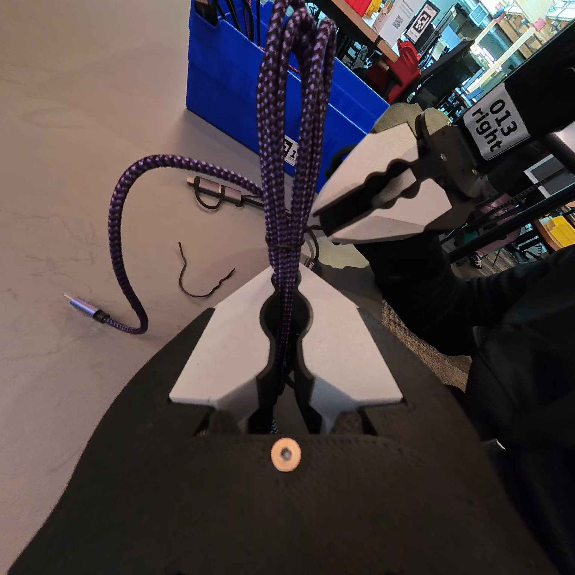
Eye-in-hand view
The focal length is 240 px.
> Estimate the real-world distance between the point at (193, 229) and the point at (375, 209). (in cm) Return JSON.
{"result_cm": 17.1}
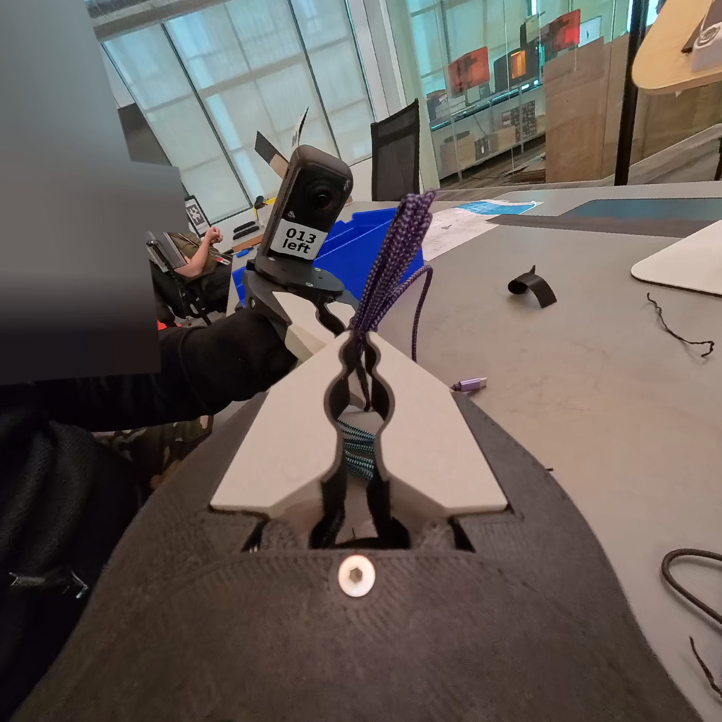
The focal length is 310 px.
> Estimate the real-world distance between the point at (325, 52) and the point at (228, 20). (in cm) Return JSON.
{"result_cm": 120.2}
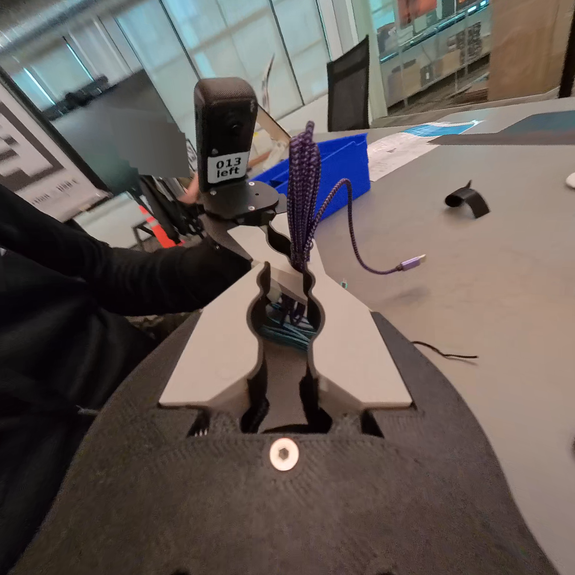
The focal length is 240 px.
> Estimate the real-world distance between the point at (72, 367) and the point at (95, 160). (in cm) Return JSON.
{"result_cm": 395.4}
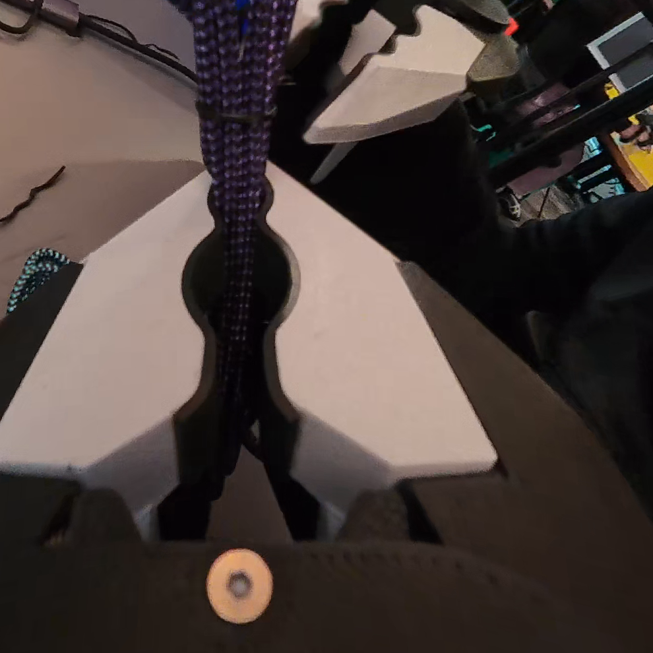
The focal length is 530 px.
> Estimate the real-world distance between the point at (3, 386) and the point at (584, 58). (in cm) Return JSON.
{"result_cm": 276.1}
